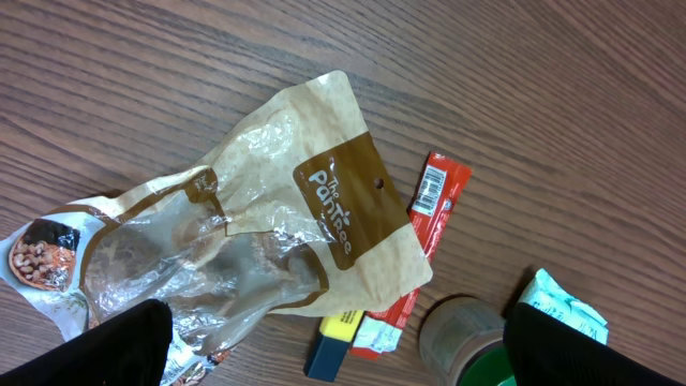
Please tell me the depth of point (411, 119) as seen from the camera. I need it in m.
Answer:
Maybe 0.234 meters.
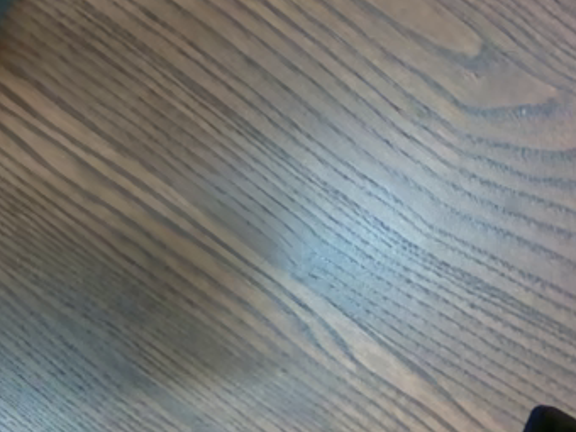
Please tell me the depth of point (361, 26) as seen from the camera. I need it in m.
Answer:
Maybe 0.232 meters.
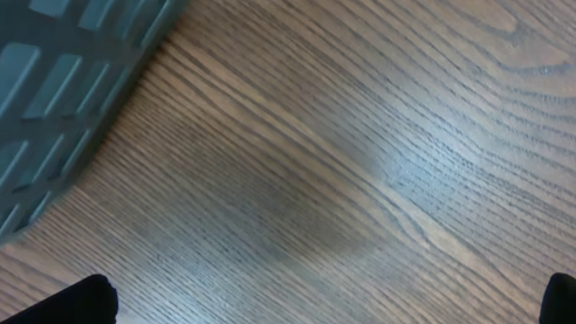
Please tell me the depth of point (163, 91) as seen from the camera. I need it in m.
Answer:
Maybe 0.231 meters.
